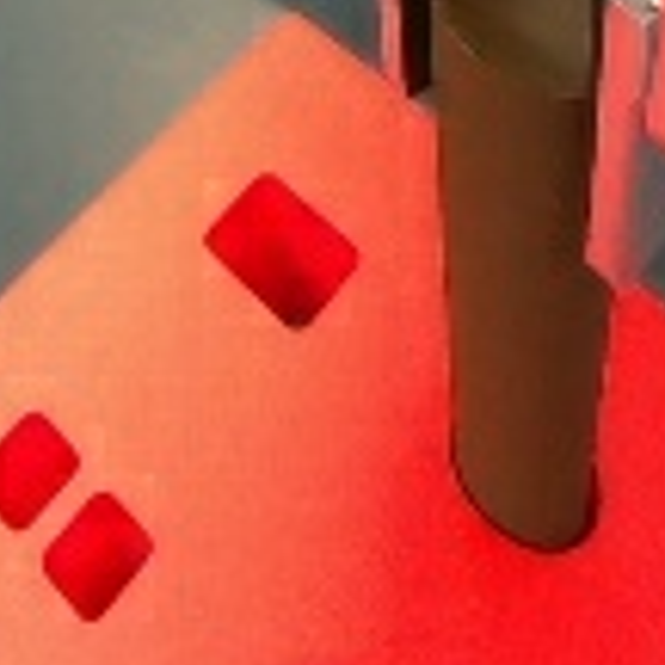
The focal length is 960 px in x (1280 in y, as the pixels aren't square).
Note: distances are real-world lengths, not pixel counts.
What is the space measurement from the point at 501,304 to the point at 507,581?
62 millimetres

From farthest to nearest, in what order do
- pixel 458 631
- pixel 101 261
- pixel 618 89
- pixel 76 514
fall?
pixel 101 261 → pixel 76 514 → pixel 458 631 → pixel 618 89

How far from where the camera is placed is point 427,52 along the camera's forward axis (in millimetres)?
155

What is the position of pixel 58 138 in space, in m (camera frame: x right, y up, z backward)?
(-0.089, 0.048, -0.335)

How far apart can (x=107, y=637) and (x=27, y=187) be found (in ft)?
0.507

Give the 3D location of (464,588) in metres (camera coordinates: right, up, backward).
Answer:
(0.028, -0.041, -0.202)

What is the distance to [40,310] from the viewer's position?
9.63 inches

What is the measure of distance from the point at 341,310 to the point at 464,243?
83mm

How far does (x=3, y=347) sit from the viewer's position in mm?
241

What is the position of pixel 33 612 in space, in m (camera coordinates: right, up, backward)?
(-0.061, -0.044, -0.211)

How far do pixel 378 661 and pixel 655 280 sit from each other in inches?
5.58

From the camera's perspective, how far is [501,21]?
13.2 centimetres

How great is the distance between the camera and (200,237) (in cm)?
25.0

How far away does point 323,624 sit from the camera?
0.202 meters

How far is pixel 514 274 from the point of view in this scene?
0.151 meters

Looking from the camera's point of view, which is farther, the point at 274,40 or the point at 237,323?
the point at 274,40

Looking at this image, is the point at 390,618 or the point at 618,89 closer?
the point at 618,89

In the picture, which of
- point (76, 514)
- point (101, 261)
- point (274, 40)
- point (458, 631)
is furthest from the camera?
point (274, 40)

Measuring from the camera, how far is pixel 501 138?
0.134 meters

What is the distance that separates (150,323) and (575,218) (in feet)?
0.415

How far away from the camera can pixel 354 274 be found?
24.0 centimetres

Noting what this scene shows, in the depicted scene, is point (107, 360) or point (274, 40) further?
point (274, 40)

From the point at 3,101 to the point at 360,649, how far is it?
0.708 ft
